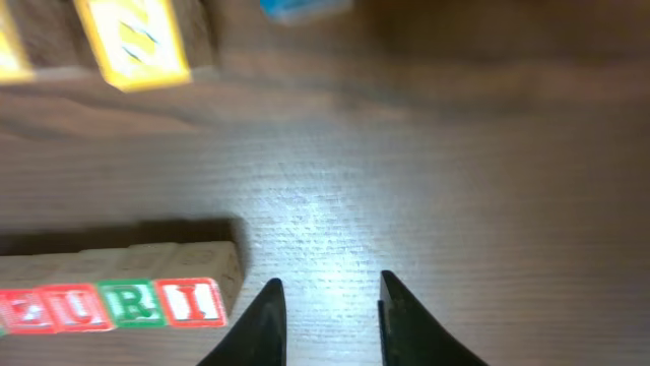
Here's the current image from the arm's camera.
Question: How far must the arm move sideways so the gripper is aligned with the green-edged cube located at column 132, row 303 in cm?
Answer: 9.1 cm to the left.

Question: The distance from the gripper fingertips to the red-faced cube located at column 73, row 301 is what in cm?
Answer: Roughly 14.0 cm.

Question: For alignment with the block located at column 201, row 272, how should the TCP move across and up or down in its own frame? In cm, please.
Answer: 5.6 cm to the left; 3.1 cm down.

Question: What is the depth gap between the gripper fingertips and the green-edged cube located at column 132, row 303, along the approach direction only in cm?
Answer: Roughly 4.7 cm.

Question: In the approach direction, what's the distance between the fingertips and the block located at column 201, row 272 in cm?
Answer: Roughly 4.9 cm.

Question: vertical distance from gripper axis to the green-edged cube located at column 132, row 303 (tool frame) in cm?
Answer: 4.8 cm down.

